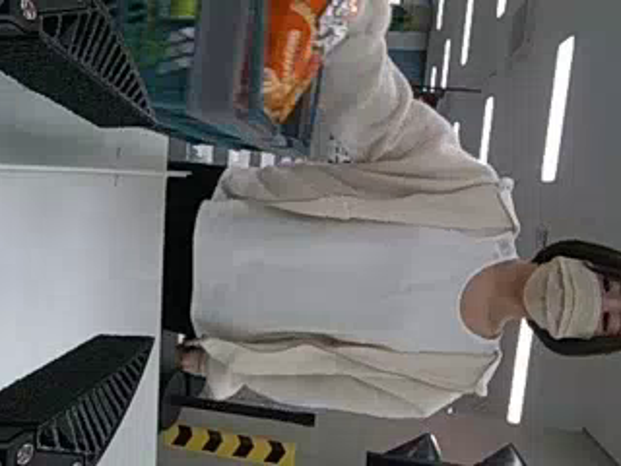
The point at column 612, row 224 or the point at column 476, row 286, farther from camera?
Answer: the point at column 612, row 224
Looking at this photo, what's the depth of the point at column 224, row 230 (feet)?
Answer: That's 2.5 ft.
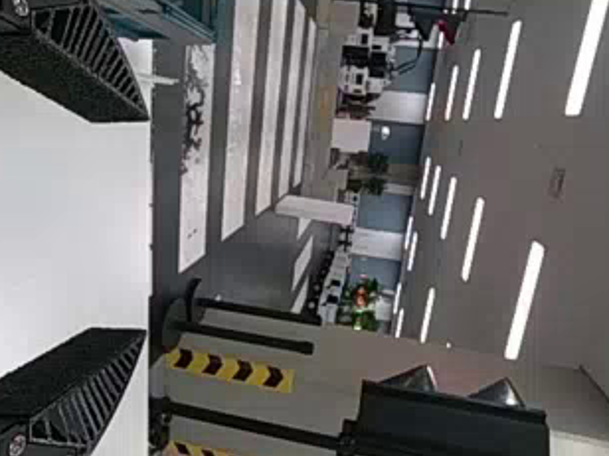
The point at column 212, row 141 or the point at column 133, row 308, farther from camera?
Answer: the point at column 212, row 141
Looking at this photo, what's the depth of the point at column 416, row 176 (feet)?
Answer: That's 40.1 ft.
